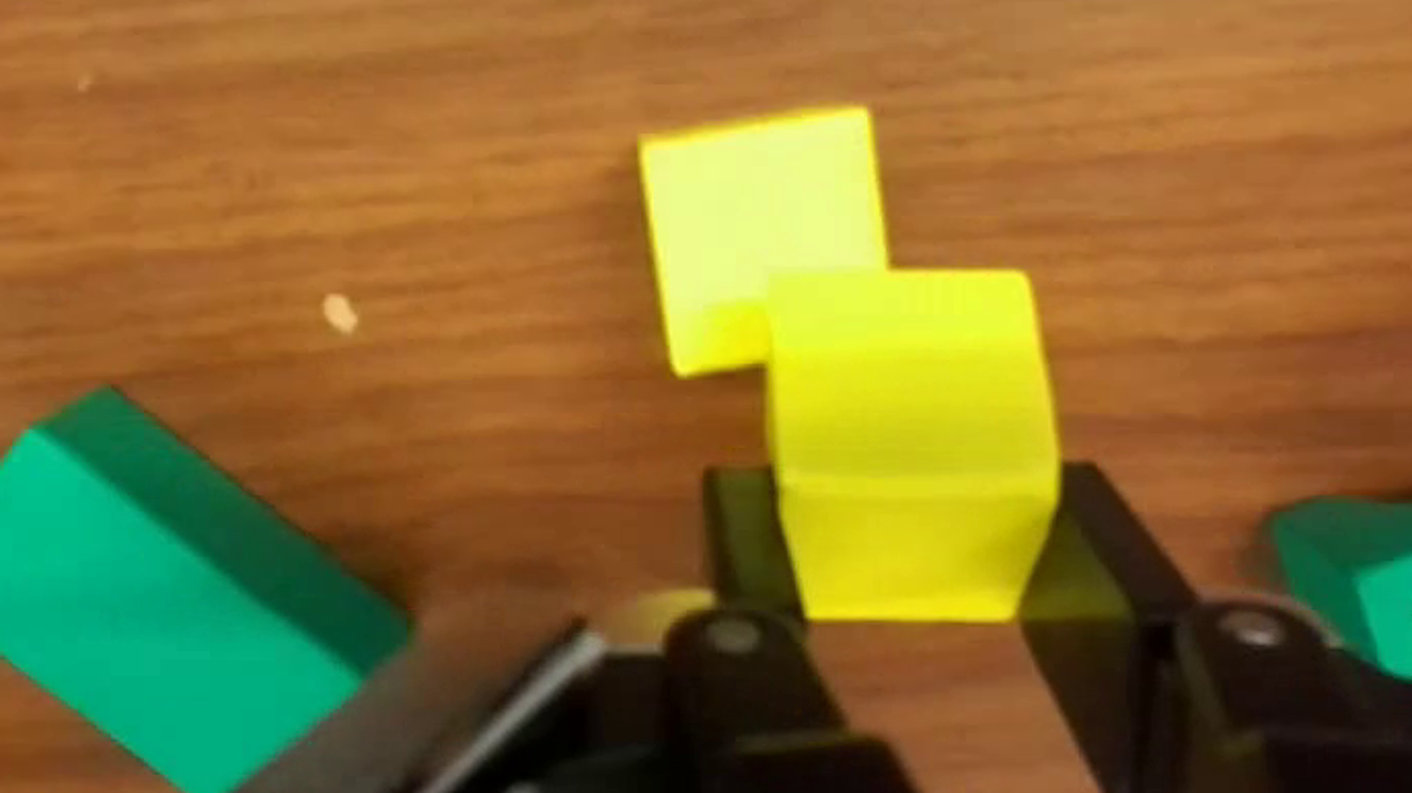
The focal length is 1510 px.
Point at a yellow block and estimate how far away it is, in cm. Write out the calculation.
Location: (757, 187)
Endpoints: (655, 257), (883, 223)
Apparent size = sqrt((883 - 655)**2 + (257 - 223)**2) = 231 px
Real size ~ 2.8 cm
Distance = focal length * real size / apparent size = 1510 * 2.8 / 231 = 18.3 cm
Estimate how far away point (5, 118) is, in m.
0.21
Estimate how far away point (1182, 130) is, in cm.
20.9
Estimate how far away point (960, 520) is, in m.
0.16
